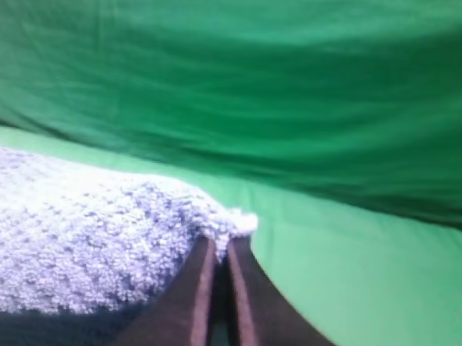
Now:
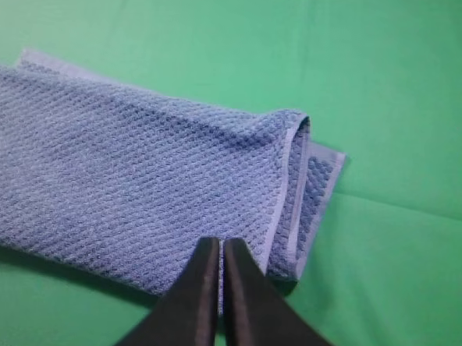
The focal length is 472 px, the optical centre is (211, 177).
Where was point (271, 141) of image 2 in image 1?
out of view
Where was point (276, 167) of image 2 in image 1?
out of view
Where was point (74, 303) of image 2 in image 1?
out of view
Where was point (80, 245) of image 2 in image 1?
out of view
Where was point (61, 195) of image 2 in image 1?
out of view
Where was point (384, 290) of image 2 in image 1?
out of view
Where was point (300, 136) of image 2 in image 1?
out of view
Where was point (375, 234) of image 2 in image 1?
out of view
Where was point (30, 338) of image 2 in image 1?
out of view
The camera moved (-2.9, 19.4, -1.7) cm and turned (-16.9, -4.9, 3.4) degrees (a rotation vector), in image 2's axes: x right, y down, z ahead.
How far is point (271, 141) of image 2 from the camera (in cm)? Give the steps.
In image 1: out of view, so can't triangulate
Estimated depth ≈ 46.1 cm
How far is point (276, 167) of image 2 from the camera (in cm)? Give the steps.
In image 1: out of view, so can't triangulate
Estimated depth ≈ 44.3 cm
